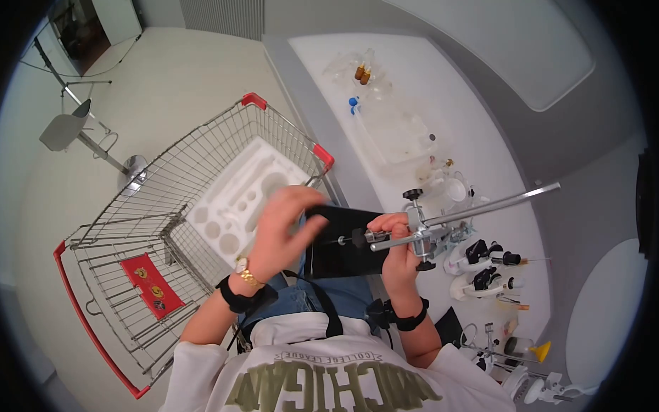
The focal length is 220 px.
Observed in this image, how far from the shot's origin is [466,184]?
2.128 ft

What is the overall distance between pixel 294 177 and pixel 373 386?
0.736 metres

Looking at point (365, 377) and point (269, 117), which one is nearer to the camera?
point (365, 377)

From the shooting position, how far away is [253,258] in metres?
0.297

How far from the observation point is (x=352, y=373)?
197 millimetres

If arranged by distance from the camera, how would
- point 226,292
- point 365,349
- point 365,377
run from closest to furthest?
point 365,377 → point 365,349 → point 226,292

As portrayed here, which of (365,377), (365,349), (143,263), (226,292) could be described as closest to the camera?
(365,377)

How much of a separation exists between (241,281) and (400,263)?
0.741 feet

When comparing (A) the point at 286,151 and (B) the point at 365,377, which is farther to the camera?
(A) the point at 286,151

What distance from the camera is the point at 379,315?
0.344 m

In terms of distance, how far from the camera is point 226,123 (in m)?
0.707

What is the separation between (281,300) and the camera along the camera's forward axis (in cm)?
44.7

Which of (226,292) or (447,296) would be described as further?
(447,296)

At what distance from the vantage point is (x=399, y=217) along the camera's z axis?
0.259m

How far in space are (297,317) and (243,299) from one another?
0.119 metres

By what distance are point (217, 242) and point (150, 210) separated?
1.082ft

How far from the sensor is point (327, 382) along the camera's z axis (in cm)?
18.7

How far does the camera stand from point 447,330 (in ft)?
2.144

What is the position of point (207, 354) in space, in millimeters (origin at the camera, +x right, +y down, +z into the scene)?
(-176, 219, 229)

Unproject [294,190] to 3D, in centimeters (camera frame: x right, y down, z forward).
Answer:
(-5.0, -2.2, 30.8)

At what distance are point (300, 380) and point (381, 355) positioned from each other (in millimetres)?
105

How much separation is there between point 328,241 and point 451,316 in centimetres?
62.7

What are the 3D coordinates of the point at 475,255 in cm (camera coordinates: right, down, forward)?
(50.2, 16.9, 61.4)
